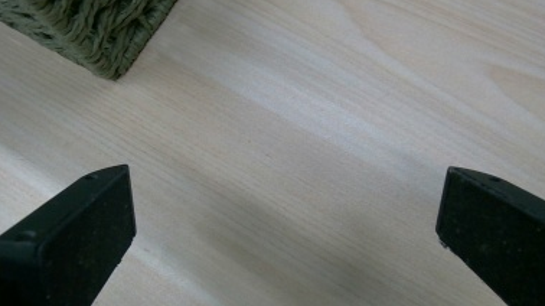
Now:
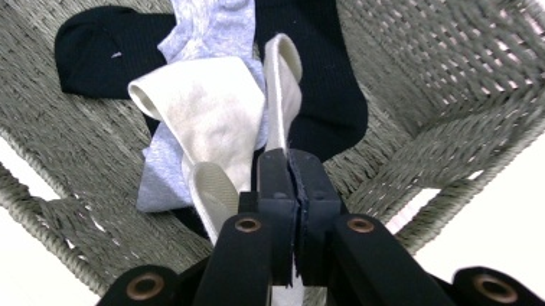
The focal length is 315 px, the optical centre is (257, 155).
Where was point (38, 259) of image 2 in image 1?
out of view
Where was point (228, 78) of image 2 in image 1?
out of view
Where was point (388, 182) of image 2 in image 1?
out of view
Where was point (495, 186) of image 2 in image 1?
out of view
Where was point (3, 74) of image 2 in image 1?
out of view
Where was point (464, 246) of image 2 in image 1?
out of view
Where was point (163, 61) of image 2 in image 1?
out of view
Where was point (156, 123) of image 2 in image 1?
out of view
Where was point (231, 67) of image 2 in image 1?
out of view
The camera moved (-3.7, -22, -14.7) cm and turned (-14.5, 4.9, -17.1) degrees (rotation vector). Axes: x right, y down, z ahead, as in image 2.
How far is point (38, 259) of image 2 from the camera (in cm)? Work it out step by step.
In image 1: out of view, so can't triangulate
Estimated depth: about 26.0 cm
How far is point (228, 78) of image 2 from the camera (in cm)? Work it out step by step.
In image 1: out of view, so can't triangulate
Estimated depth: about 23.1 cm
